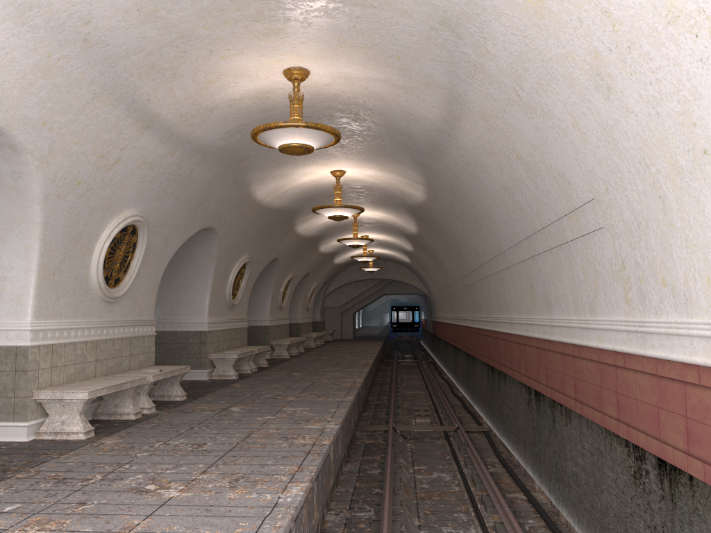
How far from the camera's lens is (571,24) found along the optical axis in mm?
3764

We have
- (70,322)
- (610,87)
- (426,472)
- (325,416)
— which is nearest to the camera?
(610,87)

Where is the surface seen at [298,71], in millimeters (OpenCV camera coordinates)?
(-634, -2163, 6813)

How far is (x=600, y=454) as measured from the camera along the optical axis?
18.7 feet

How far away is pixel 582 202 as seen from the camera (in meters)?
5.19

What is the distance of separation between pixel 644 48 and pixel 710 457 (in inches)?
90.8

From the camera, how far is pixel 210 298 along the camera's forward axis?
12502 mm

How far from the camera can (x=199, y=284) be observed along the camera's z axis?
40.7 feet

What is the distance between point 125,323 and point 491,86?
596 cm

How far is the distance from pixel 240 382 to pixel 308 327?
1460 cm

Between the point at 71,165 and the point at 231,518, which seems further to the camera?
the point at 71,165

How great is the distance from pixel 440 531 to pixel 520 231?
365 cm

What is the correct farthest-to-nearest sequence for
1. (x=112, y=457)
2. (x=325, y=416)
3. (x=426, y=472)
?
(x=426, y=472)
(x=325, y=416)
(x=112, y=457)

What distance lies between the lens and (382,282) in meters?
32.4

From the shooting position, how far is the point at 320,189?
13182 millimetres

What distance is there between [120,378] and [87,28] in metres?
4.30

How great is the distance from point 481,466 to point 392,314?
32.3 m

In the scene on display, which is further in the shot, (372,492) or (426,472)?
(426,472)

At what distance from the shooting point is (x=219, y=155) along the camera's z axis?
885cm

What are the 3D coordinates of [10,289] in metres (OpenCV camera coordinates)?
(-3.62, 0.24, 6.46)

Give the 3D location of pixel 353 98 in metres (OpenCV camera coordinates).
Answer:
(-0.02, -2.09, 7.68)

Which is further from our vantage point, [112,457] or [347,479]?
[347,479]

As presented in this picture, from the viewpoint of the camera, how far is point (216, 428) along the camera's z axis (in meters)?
6.97
